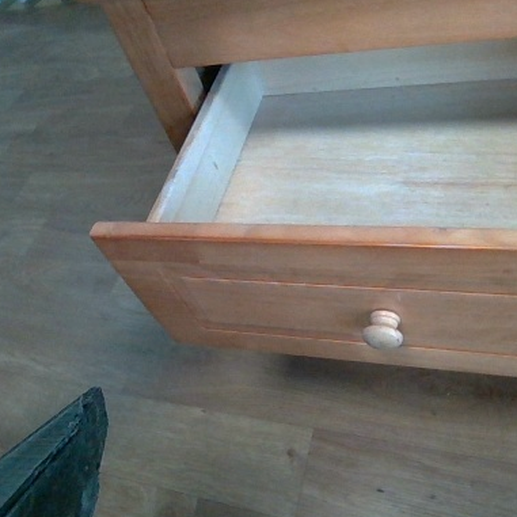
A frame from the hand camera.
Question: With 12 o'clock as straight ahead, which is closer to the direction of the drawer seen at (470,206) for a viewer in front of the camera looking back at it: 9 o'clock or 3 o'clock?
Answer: 9 o'clock

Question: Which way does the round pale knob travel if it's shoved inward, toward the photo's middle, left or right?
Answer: left

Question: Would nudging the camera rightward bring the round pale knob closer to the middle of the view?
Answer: yes

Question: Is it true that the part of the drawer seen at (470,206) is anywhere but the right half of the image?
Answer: no

